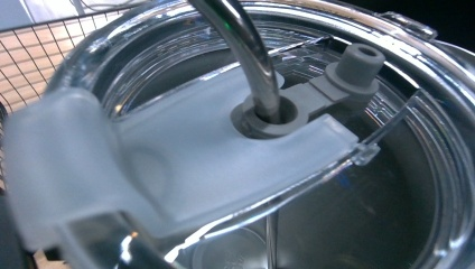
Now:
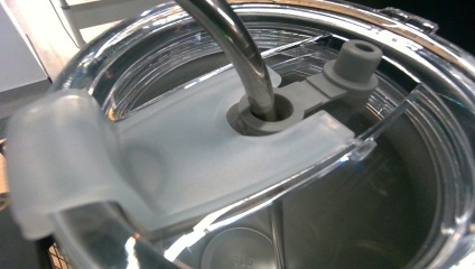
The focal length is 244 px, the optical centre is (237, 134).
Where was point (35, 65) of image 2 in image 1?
[23, 15]
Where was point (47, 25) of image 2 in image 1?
out of view
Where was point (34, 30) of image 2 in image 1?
out of view
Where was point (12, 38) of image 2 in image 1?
out of view
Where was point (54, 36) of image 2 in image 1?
out of view
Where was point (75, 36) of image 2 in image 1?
out of view
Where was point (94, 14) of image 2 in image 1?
out of view
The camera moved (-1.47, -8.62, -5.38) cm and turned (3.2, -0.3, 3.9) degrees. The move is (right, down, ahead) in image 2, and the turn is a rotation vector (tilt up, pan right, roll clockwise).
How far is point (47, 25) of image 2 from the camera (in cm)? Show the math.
Same point in image 1: out of view, so can't triangulate
Depth by eye ≈ 207.6 cm
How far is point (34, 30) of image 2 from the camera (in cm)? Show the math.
Same point in image 1: out of view, so can't triangulate
Depth by eye ≈ 199.3 cm
